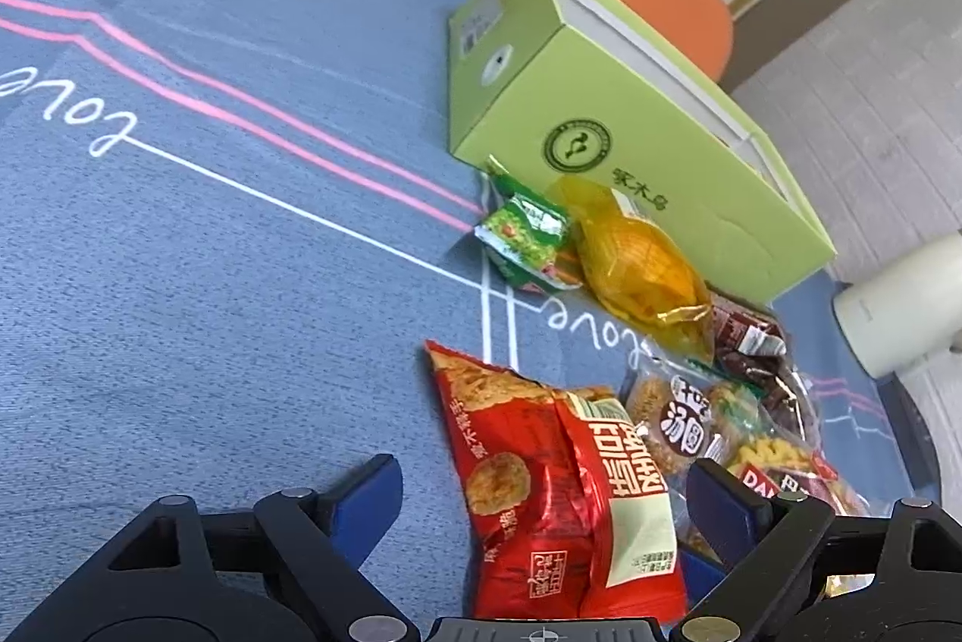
Going straight from the yellow snack packet at (637, 273) to the green box at (562, 81) covers ten centimetres.
The yellow snack packet at (637, 273) measures five centimetres across.
The actual length of the yellow snack packet at (637, 273) is close to thirteen centimetres.
As for the white jug at (924, 304) and the green box at (562, 81), the farther away is the white jug.
